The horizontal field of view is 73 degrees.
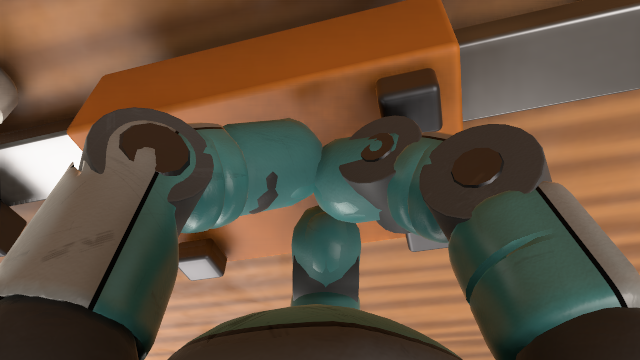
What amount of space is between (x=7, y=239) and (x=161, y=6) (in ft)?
0.477

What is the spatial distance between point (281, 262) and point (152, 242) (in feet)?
0.673

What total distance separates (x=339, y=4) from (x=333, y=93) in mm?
48

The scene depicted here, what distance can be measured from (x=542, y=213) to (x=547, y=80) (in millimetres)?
110

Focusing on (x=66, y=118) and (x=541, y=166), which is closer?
(x=541, y=166)

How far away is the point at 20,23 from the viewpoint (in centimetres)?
15.9

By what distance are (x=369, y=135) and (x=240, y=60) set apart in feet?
0.180

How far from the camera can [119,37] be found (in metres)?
0.162

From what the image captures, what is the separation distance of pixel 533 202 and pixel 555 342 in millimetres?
23

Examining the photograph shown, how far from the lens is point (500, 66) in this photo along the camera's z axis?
6.07 inches

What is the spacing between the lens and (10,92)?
6.77 inches

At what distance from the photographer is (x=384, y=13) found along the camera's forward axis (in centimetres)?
13.1

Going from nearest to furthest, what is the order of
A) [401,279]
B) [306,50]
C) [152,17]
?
1. [306,50]
2. [152,17]
3. [401,279]

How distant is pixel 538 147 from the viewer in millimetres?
76

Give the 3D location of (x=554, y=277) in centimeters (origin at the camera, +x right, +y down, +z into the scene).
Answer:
(3.3, 1.4, 6.0)

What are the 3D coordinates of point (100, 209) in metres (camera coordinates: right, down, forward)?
(-0.034, 0.005, 0.067)

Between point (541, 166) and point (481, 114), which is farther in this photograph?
point (481, 114)

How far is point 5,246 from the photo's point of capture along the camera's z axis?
0.210m

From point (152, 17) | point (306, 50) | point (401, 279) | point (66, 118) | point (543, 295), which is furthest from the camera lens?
point (401, 279)

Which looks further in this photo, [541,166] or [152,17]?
[152,17]

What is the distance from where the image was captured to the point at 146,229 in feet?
0.227

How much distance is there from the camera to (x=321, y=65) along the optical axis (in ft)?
0.394

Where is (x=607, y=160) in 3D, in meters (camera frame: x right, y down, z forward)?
(0.134, -0.009, 0.202)
